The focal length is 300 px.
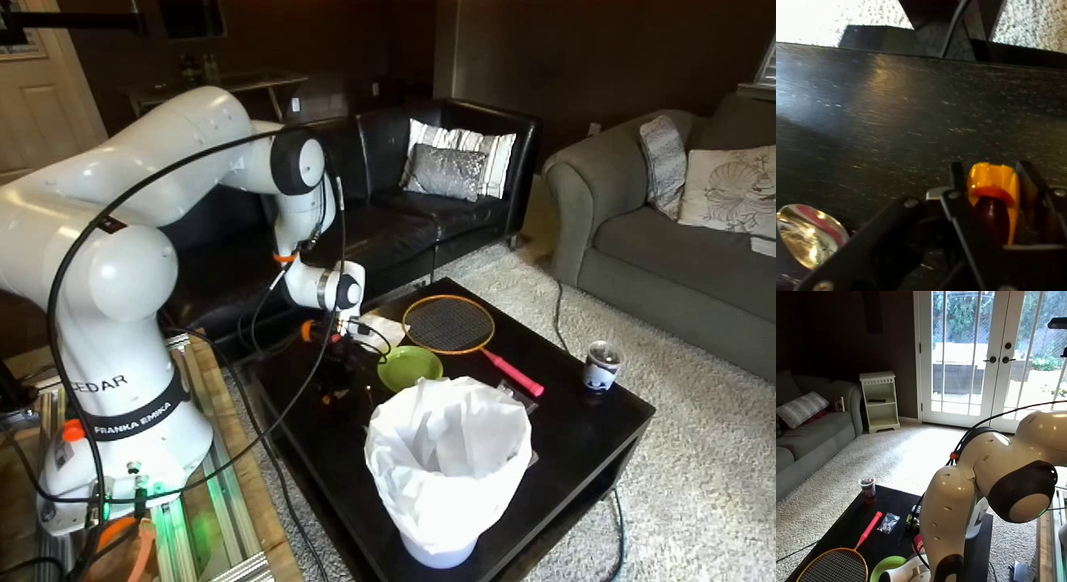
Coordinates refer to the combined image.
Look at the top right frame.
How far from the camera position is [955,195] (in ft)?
0.414

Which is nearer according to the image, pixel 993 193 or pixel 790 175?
pixel 993 193

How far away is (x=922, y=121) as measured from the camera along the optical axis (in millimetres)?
254

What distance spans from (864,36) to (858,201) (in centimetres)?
51.9

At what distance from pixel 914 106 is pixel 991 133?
72 millimetres

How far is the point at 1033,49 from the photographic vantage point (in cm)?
53.2

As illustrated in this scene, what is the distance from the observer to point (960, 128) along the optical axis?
0.241 meters

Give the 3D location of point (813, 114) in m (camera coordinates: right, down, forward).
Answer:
(-0.105, -0.030, 0.297)

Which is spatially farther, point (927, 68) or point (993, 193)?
point (927, 68)

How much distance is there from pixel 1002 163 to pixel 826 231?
0.476ft

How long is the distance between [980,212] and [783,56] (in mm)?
291

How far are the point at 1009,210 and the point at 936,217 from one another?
0.047 meters

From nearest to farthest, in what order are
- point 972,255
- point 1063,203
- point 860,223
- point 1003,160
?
point 972,255, point 1063,203, point 1003,160, point 860,223

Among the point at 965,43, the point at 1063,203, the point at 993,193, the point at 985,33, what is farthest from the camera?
the point at 985,33

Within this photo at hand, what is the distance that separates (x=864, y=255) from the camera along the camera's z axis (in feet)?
0.303

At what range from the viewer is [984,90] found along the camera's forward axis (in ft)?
0.796

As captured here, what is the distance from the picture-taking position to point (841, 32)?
881 millimetres

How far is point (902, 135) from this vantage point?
257mm

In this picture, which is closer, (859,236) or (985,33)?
(859,236)

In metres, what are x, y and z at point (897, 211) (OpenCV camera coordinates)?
(-0.009, 0.026, 0.116)

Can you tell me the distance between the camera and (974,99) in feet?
0.798

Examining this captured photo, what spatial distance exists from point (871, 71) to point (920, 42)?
0.351m

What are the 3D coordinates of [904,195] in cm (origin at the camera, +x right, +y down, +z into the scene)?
(-1.4, 4.0, 24.2)
